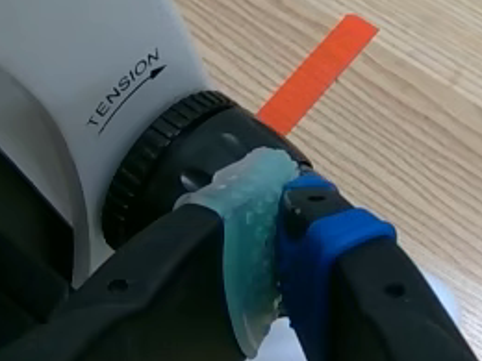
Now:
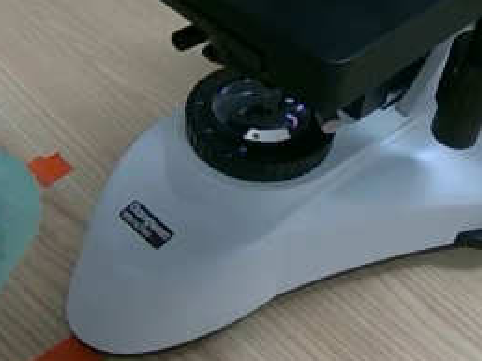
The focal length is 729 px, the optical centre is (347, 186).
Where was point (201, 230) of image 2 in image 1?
out of view
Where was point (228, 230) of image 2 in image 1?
out of view
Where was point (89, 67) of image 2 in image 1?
out of view
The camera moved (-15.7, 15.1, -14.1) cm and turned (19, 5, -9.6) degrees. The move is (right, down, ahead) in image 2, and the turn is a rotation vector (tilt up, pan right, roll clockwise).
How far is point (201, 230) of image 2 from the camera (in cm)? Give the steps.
Match in image 1: out of view, so can't triangulate
Estimated depth: about 29.0 cm
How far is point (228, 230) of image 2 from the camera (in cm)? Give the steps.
Match in image 1: out of view, so can't triangulate
Estimated depth: about 29.0 cm
